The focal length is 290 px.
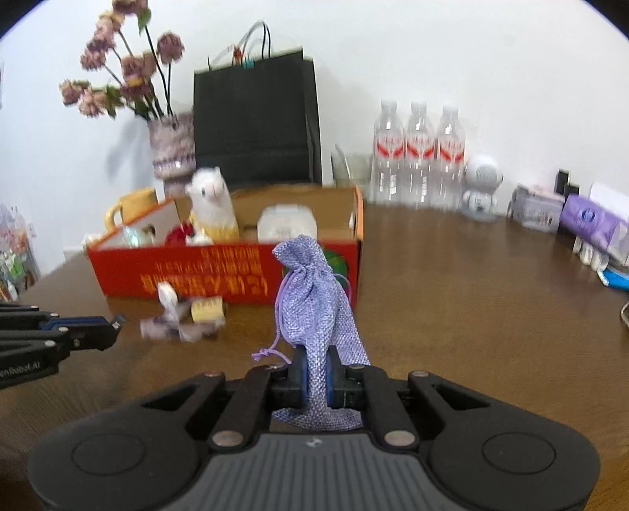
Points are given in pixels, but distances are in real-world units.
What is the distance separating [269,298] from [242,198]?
0.820 ft

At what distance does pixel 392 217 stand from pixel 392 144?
0.493 ft

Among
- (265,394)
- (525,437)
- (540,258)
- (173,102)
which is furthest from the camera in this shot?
(173,102)

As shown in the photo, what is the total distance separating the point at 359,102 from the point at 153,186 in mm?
619

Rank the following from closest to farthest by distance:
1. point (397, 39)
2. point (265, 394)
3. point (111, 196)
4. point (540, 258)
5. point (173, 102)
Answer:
point (265, 394) < point (540, 258) < point (397, 39) < point (173, 102) < point (111, 196)

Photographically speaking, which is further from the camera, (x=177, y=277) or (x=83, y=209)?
(x=83, y=209)

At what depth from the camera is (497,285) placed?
0.303 m

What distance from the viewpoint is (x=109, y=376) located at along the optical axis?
20.2cm

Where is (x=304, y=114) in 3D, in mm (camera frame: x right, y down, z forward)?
(-20, -303, 461)

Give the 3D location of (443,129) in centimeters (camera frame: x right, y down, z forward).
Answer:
(25.3, -30.6, 48.3)

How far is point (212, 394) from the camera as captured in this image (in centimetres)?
7.6

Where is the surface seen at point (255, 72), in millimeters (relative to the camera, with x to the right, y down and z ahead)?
(-115, -405, 446)

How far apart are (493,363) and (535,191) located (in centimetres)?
48.5

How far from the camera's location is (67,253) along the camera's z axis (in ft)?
3.292

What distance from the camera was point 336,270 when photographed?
0.255 metres

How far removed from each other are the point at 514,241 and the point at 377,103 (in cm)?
38.9

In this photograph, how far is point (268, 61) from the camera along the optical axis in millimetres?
429

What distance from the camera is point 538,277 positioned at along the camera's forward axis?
0.315m

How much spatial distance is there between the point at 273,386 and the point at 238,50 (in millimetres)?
654

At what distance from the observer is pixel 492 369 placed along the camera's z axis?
0.197 metres

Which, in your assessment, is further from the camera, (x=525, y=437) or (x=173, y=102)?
(x=173, y=102)

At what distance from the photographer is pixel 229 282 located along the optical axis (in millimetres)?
276

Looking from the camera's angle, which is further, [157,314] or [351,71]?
[351,71]
